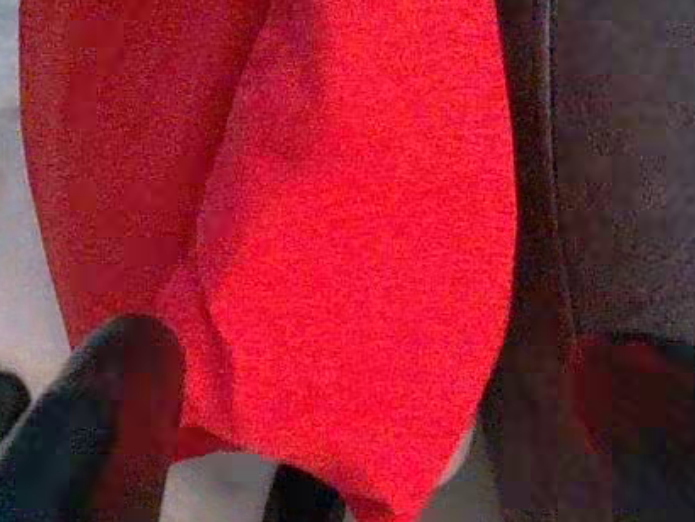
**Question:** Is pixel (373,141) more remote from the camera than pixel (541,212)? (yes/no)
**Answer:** no

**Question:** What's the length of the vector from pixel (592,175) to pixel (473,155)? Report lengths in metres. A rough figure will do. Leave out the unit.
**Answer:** 0.09

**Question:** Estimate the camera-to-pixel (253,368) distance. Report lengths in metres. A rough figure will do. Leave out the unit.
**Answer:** 0.17

